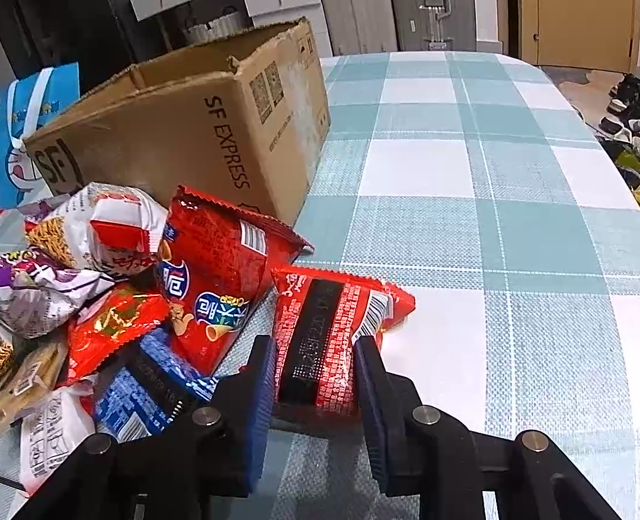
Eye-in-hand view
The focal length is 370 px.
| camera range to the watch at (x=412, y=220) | Not in this picture. |
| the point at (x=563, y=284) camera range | 18cm. |
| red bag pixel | (x=332, y=340) |
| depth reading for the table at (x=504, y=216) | 22cm. |
